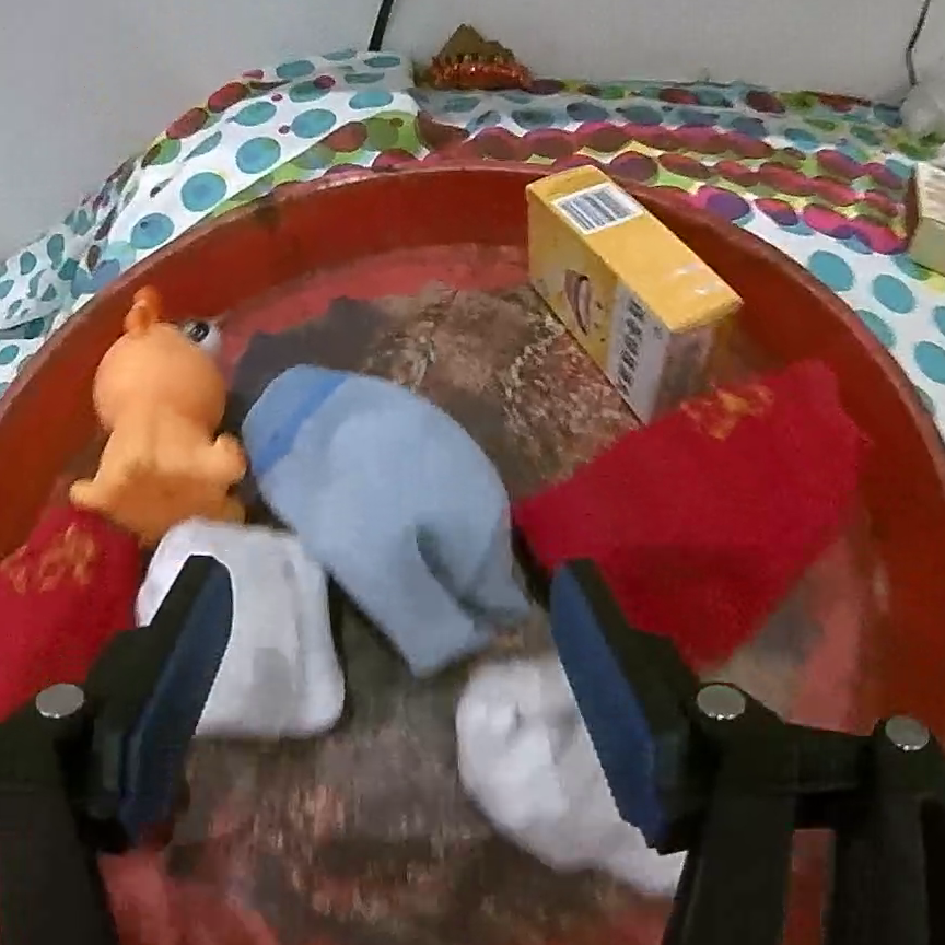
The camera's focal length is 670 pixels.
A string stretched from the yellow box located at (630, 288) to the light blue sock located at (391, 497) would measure 4 inches.
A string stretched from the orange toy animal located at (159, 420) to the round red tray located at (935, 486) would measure 9 inches.
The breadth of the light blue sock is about 2 inches.
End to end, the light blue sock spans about 4 inches.
